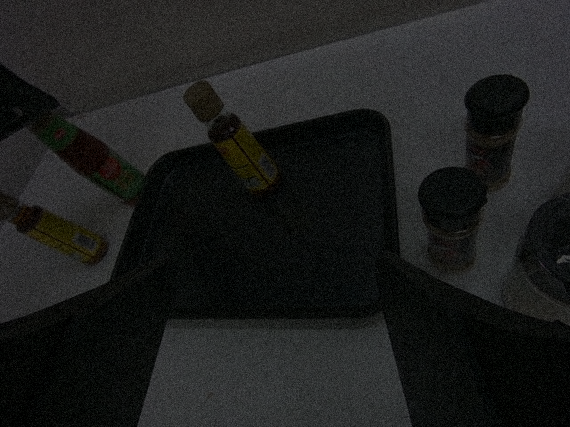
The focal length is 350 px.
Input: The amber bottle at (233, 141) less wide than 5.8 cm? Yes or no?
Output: Yes
